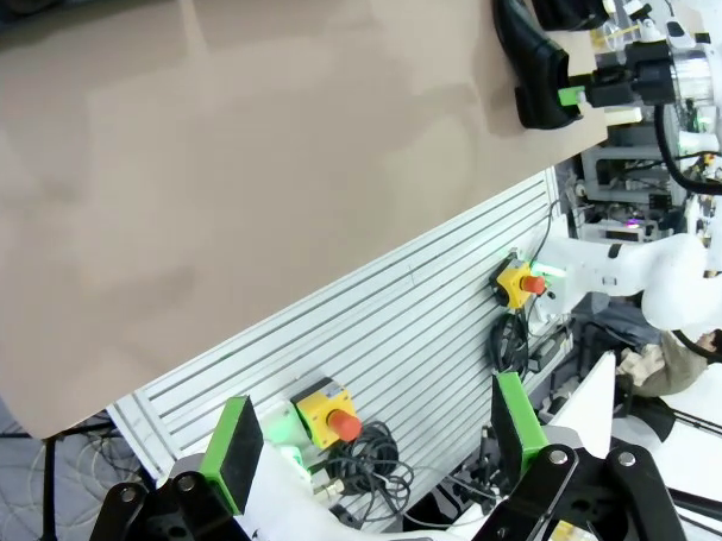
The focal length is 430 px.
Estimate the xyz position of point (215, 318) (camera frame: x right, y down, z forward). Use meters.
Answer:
(-0.145, 0.047, 0.414)

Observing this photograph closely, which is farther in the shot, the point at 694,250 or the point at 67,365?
the point at 694,250

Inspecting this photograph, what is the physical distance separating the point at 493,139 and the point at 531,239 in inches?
16.03

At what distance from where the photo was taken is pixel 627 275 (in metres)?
0.783

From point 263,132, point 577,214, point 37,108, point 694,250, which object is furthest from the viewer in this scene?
point 577,214

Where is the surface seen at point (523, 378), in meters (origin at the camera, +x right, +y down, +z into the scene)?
(0.402, 0.268, 0.994)

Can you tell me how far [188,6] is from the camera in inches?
13.49

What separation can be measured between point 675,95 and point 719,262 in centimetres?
238.5

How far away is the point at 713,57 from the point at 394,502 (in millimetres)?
948

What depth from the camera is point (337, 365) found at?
684 mm

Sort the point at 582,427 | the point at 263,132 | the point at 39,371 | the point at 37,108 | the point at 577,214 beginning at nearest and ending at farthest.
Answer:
the point at 37,108 < the point at 39,371 < the point at 263,132 < the point at 582,427 < the point at 577,214

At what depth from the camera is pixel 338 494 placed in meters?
0.642

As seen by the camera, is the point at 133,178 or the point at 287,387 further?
the point at 287,387

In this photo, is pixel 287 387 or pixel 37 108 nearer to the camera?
pixel 37 108

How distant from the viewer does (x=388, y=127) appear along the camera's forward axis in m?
0.507

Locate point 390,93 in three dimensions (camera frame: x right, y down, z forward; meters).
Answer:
(0.036, -0.218, 0.502)

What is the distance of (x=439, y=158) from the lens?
56.5cm

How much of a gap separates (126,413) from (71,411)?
17.3 cm

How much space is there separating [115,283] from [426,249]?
21.14 inches

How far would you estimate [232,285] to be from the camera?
0.420m

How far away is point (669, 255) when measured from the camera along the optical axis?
0.710m

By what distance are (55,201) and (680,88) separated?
0.708m

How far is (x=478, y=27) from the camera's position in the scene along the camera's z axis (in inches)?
22.88
